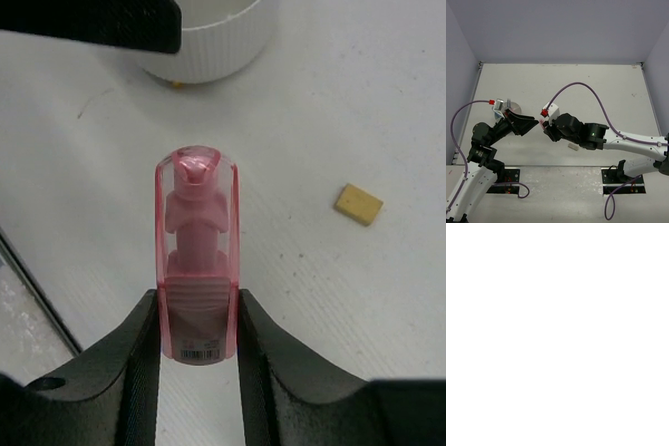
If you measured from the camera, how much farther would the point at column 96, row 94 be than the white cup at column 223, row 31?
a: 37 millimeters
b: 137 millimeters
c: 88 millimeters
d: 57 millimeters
c
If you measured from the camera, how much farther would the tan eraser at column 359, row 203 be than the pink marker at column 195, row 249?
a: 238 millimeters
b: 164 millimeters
a
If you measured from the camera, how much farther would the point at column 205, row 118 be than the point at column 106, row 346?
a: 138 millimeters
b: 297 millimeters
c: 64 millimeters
b
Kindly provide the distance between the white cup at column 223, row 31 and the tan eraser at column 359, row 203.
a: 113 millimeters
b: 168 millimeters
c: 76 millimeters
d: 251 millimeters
b
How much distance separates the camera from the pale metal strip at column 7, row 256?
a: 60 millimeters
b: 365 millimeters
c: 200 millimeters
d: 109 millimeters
b
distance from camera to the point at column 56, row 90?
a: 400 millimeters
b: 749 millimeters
a
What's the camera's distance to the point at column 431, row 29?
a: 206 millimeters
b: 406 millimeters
b
